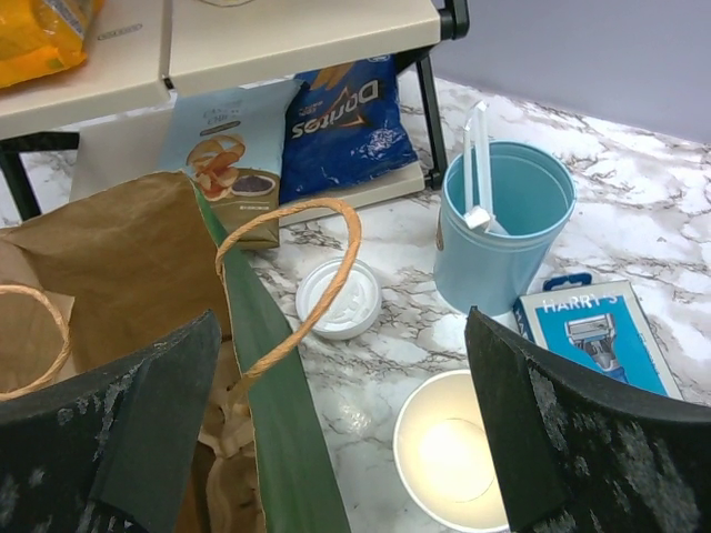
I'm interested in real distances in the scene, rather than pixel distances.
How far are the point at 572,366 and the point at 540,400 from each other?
1.3 centimetres

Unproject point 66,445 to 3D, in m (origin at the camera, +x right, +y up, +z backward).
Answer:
(-0.049, -0.030, -0.073)

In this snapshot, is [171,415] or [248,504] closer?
[171,415]

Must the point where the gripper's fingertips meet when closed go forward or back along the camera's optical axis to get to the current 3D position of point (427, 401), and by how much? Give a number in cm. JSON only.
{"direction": "forward", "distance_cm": 14.2}

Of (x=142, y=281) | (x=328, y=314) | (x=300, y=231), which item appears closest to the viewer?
(x=142, y=281)

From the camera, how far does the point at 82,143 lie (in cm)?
63.2

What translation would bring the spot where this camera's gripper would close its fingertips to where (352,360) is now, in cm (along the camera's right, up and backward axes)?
(0.0, -7.7, -31.3)

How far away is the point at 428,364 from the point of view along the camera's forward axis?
45.2cm

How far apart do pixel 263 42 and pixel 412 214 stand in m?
0.264

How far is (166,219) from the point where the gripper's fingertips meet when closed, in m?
0.177

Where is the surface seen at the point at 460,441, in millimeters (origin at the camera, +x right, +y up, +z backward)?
(81, -137, -345)

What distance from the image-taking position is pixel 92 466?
0.080 metres

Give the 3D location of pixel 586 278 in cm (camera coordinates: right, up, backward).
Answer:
(23.7, -1.0, -45.1)

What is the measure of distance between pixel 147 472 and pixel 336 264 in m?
0.396

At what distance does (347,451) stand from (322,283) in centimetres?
17.8

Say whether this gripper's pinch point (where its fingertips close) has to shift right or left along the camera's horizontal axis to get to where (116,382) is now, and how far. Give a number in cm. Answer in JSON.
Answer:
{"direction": "left", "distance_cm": 4.4}

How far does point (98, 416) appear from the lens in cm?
8.1

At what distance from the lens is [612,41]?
0.516 meters

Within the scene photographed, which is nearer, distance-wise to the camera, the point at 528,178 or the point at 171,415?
the point at 171,415

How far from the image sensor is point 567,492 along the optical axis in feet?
0.260

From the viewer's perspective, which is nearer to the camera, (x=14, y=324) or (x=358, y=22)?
(x=14, y=324)

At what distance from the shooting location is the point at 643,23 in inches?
19.15

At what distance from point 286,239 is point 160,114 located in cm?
29.9

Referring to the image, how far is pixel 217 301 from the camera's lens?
37.2 centimetres

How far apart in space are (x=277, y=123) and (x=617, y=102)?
447 millimetres

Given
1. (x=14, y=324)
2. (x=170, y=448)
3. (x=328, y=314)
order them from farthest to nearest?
(x=328, y=314), (x=14, y=324), (x=170, y=448)

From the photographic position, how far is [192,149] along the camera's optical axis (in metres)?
0.566
